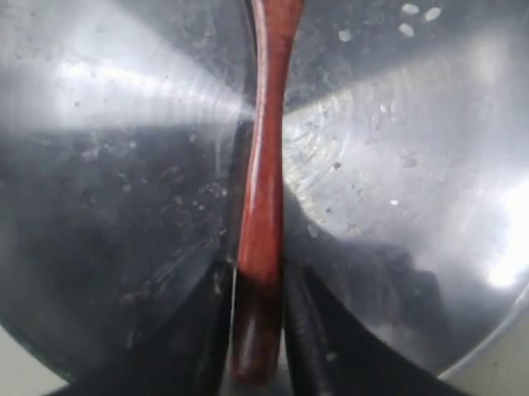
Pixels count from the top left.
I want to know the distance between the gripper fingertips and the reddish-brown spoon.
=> From the end effector fingertips to the reddish-brown spoon it is 1.3 centimeters.
